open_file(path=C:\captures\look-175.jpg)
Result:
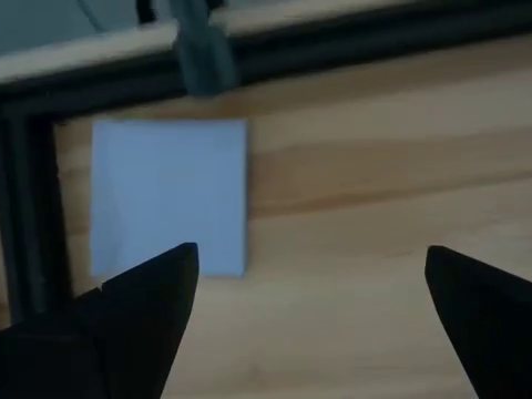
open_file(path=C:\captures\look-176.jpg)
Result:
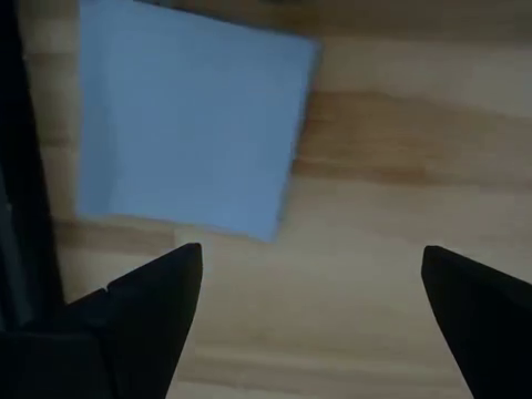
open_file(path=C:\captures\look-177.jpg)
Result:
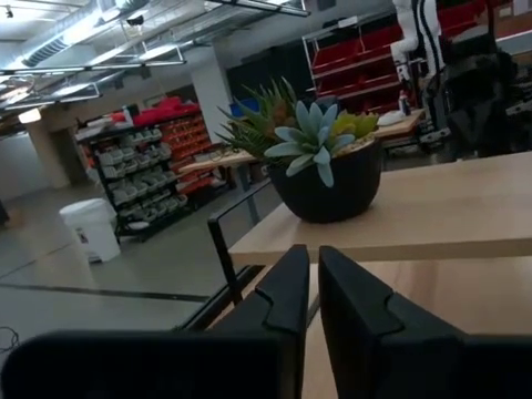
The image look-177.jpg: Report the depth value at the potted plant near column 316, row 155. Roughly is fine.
About 26 centimeters.
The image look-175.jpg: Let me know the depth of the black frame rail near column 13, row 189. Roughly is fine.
About 18 centimeters.
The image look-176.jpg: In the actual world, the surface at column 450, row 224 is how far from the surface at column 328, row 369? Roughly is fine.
About 9 centimeters.
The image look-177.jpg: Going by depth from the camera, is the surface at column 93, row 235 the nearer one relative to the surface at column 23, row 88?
Yes.
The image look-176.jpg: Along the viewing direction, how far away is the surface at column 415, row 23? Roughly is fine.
About 11 centimeters.
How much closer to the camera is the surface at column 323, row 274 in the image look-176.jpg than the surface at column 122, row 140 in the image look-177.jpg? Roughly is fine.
413 centimeters.
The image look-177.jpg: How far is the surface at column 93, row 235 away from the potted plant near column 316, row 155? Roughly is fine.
About 376 centimeters.
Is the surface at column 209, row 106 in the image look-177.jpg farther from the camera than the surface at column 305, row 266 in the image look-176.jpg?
Yes.
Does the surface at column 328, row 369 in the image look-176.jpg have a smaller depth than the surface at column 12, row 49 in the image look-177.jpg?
Yes.
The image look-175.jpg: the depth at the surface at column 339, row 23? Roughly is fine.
About 16 centimeters.
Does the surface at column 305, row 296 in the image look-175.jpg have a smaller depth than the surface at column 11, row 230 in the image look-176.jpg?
No.
